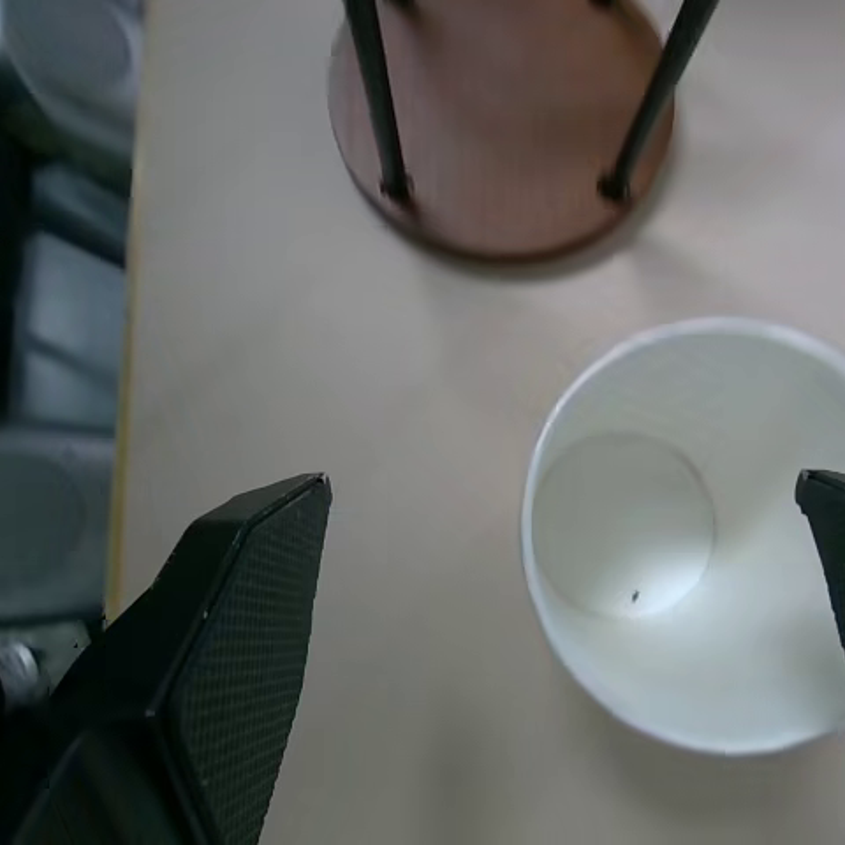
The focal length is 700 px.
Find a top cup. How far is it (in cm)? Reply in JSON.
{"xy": [673, 567], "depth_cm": 20.1}
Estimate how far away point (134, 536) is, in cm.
19.9
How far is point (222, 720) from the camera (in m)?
0.063
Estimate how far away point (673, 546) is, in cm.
20.2
